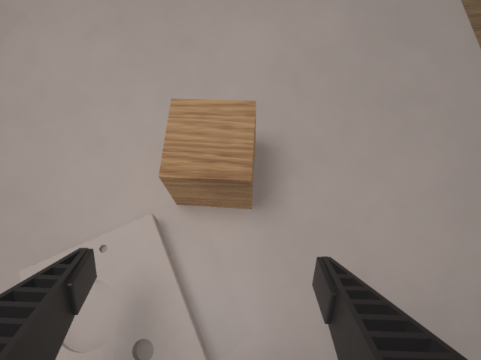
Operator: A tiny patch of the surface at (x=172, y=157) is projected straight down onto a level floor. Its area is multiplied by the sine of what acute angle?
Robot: Approximately 90°
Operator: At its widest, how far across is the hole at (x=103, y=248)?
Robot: Approximately 4 millimeters
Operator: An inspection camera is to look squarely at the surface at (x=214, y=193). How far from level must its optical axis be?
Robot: Approximately 0°
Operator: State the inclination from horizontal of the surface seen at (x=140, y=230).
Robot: Approximately 0°
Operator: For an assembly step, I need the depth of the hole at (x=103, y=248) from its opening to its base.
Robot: Approximately 3 millimeters
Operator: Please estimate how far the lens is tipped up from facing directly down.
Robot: Approximately 22°
